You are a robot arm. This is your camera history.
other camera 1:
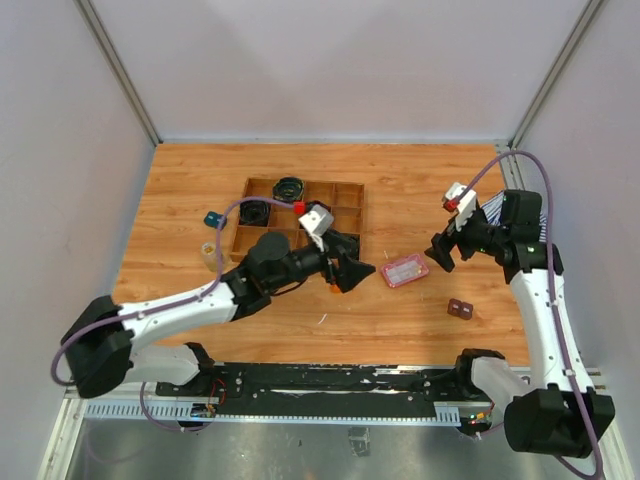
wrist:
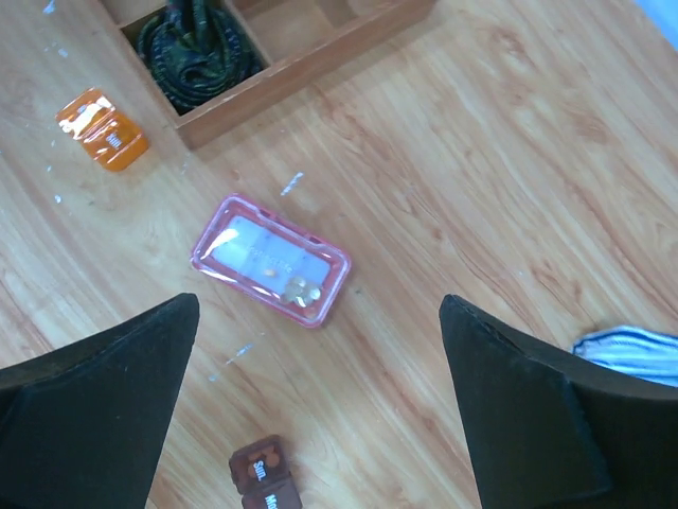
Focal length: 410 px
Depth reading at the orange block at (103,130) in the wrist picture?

~31.5 cm

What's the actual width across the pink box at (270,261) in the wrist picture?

~6.3 cm

